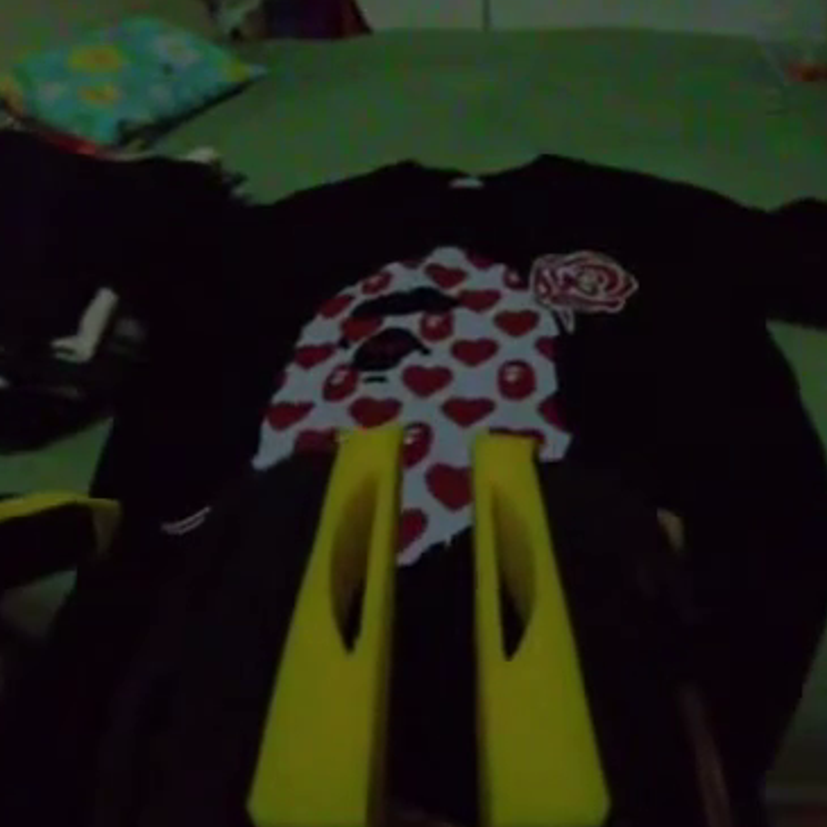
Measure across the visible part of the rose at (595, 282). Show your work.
Physical span ≈ 11.5 cm
Endpoints: (533, 278), (635, 285)
Span in the image = √((635 − 533)² + (285 − 278)²) = 102 px
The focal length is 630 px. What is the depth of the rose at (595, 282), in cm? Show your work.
Depth = focal length × physical span / span in the image = 630 × 11.5 / 102 = 71.0 cm
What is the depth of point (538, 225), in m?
0.776
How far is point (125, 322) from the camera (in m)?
0.651
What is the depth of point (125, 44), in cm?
133.6
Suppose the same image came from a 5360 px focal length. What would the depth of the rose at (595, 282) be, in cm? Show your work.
Depth = focal length × physical span / span in the image = 5360 × 11.5 / 102 = 604.3 cm
